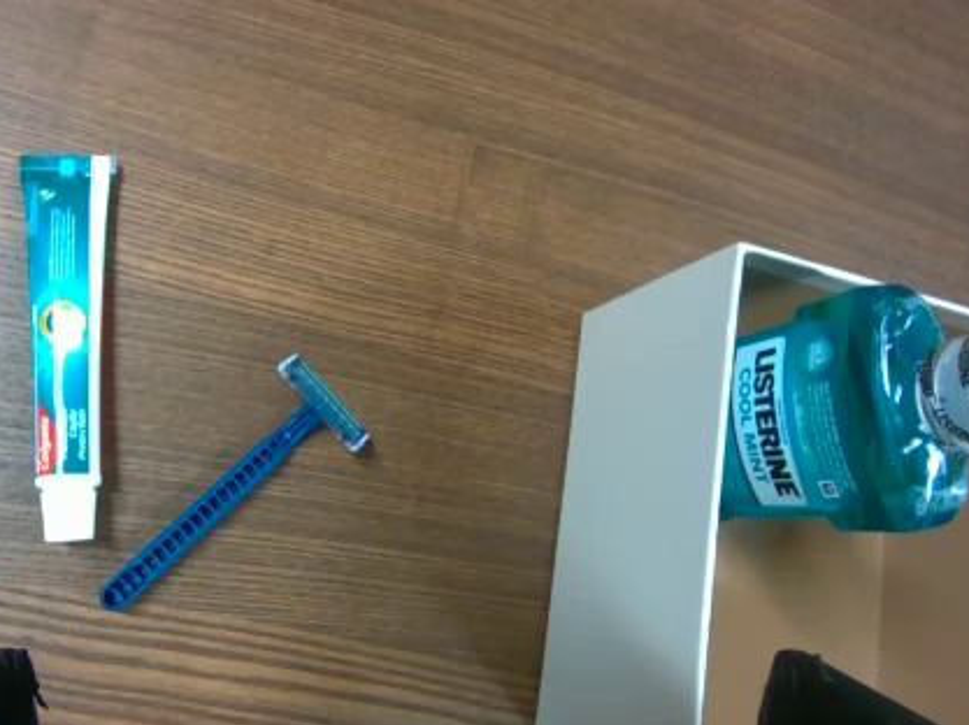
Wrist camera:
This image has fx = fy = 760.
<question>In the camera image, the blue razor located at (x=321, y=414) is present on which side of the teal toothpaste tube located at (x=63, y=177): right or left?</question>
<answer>right</answer>
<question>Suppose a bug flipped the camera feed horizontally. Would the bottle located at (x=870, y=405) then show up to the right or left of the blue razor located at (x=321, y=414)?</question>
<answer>left</answer>
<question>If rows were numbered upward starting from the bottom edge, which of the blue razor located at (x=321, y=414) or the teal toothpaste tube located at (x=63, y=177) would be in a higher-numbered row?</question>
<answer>the teal toothpaste tube</answer>
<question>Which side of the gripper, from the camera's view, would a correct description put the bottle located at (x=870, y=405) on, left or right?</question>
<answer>right</answer>
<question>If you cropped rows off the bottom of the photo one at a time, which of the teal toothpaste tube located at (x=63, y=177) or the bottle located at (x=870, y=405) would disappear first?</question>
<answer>the bottle</answer>
